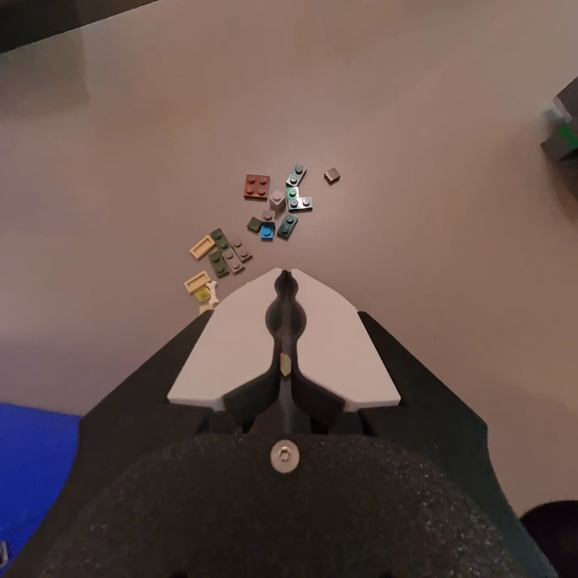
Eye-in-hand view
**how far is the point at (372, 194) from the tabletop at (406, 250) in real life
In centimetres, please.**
4

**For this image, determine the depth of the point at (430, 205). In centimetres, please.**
16

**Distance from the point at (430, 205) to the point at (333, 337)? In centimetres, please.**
13

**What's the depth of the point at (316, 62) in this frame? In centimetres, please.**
18

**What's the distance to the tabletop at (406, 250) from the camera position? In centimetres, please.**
16

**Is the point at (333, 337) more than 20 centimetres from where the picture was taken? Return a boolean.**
false

